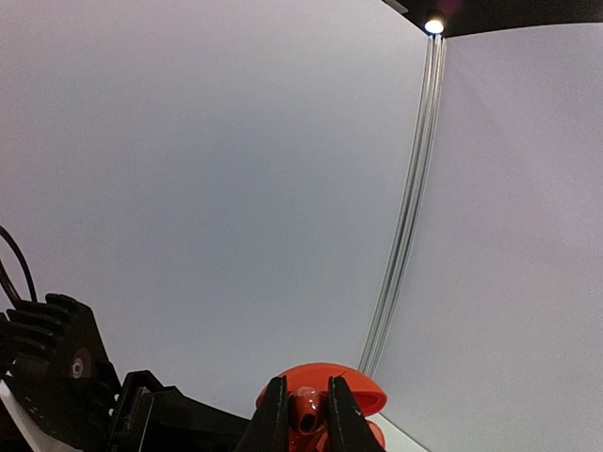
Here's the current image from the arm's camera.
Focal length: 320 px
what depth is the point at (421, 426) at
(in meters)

Relative to the camera, the point at (421, 426) sits at a depth of 0.603 m.

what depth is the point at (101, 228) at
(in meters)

Relative to the camera, the point at (101, 228) sits at a depth of 0.389 m.

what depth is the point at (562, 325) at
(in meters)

Relative to the camera, the point at (562, 325) sits at a depth of 0.398 m.

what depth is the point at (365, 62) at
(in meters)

Relative to the camera, the point at (365, 62) sits at a depth of 0.572 m.

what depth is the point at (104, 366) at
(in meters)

Relative to the camera, the point at (104, 366) sits at a depth of 0.097 m.

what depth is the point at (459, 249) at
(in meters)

Relative to the camera, the point at (459, 249) sits at a depth of 0.595 m.

